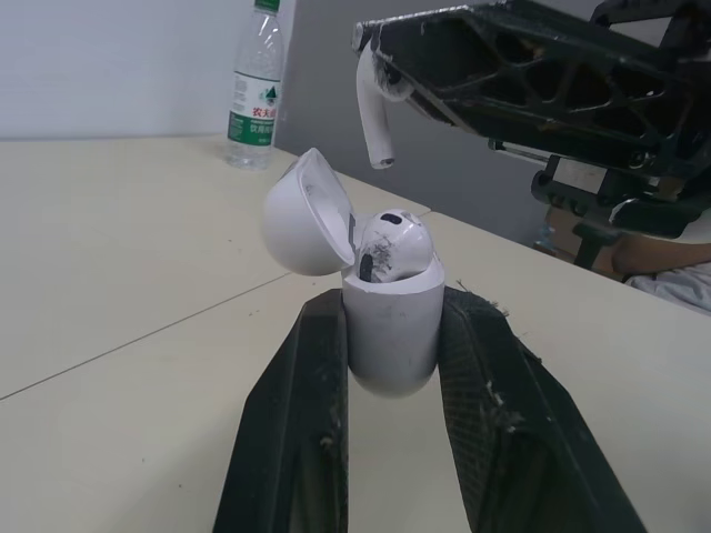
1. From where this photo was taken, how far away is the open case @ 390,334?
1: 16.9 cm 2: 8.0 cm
2: 8.0 cm
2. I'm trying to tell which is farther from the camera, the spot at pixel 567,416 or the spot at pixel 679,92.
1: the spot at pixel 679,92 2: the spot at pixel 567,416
1: the spot at pixel 679,92
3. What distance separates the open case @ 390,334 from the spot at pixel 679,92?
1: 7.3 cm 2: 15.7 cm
1: 7.3 cm
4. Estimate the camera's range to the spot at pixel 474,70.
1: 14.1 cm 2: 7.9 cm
2: 7.9 cm
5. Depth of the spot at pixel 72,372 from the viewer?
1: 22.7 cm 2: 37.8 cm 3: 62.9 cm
1: 22.7 cm
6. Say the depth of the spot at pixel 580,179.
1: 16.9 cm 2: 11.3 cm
2: 11.3 cm
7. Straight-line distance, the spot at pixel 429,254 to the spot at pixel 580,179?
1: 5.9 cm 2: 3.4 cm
1: 5.9 cm
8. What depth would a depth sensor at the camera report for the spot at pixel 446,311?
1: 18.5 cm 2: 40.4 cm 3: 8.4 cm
3: 8.4 cm
